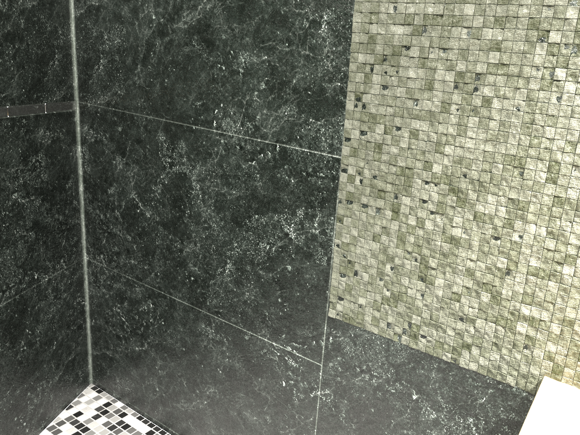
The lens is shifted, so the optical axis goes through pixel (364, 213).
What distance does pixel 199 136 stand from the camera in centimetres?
136

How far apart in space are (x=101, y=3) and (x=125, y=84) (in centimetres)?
25

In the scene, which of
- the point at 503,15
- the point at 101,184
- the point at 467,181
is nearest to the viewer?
the point at 503,15

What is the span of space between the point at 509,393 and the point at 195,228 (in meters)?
0.96

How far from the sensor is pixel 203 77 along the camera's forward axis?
1315 millimetres

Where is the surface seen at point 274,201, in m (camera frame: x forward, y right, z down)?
(1.27, -0.23, -0.03)

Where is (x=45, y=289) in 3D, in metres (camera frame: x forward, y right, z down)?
(1.59, -1.02, 0.24)

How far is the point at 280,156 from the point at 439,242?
46 centimetres

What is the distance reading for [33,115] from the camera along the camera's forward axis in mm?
1438

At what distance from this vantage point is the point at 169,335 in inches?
63.2

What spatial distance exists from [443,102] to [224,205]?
0.69 metres

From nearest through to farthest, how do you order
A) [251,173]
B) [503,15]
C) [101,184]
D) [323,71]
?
[503,15] < [323,71] < [251,173] < [101,184]

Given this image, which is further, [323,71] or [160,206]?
[160,206]

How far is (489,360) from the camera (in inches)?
41.2

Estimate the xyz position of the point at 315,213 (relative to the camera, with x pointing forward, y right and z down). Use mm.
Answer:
(1208, -118, -1)

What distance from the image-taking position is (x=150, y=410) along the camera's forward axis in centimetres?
174

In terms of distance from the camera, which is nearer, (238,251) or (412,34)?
(412,34)

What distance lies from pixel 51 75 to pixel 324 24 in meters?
0.94

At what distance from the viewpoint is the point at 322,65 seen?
1.12 meters

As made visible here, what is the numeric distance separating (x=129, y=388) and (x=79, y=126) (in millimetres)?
939

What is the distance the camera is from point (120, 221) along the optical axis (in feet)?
5.33

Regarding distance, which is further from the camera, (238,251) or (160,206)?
(160,206)

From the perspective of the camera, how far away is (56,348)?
168 centimetres
